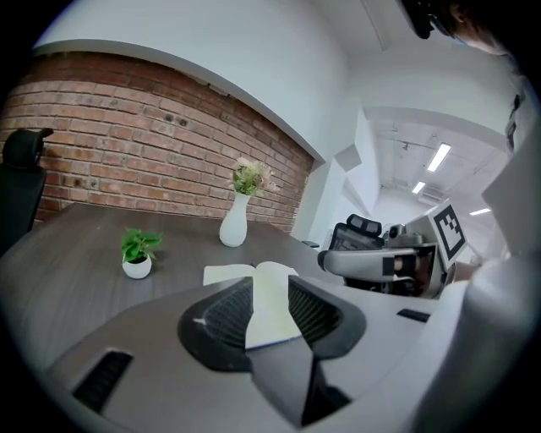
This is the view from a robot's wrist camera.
<question>Depth reading at the book at (226, 273) (millimeters)? Answer in a sentence.</question>
<answer>From the viewpoint of this photo, the book at (226, 273) is 303 millimetres away.</answer>
<question>distance from camera to the surface at (174, 288) (millimeters)? Answer in a sentence.</question>
<answer>The camera is separated from the surface at (174, 288) by 205 millimetres.</answer>
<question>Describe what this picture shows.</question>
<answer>A wide-angle view from a gripper shows its dark jaws in front of an open book on a dark table, with a small potted plant, a white vase of flowers and a brick wall behind.</answer>
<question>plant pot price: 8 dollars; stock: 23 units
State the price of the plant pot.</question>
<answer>The plant pot costs 8 dollars.</answer>
